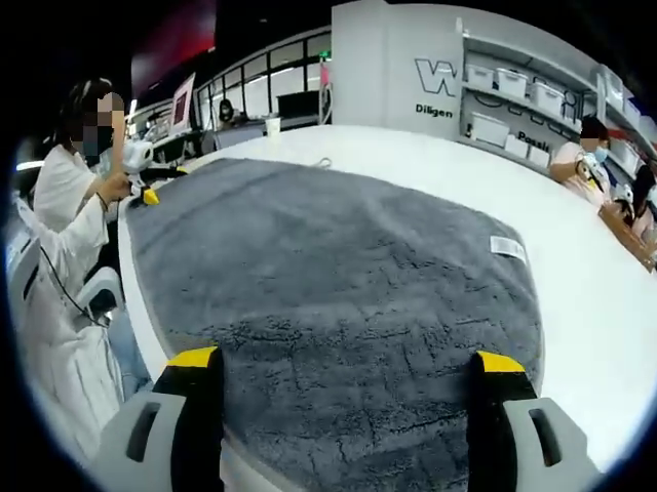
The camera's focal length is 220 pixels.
Query: Quick one: depth of the surface at (475, 107) in cm?
Result: 167.0 cm
Query: Estimate how far the surface at (396, 281) lies from the surface at (327, 227) in the physical scene. [cm]
Result: 9.0 cm
Query: In this picture, how far from the camera is the surface at (254, 214) in cm?
Result: 23.5 cm
